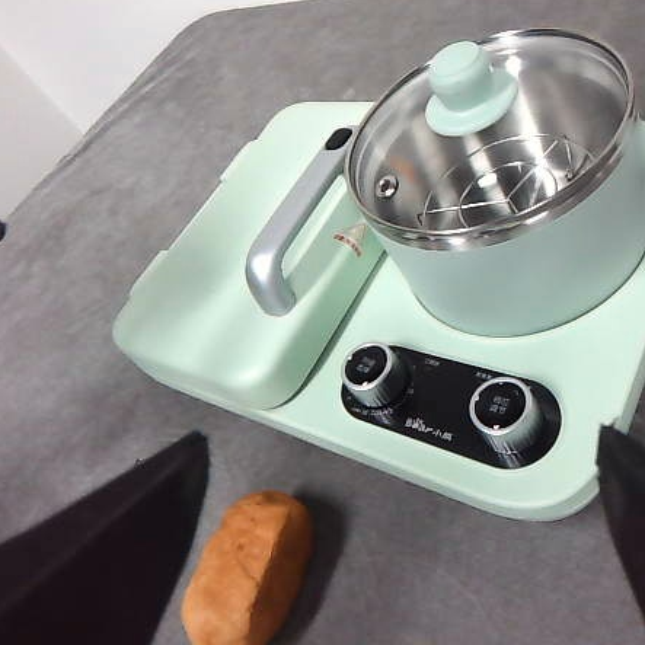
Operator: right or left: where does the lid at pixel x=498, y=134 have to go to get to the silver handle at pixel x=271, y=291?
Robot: left
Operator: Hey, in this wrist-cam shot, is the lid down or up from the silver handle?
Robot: up
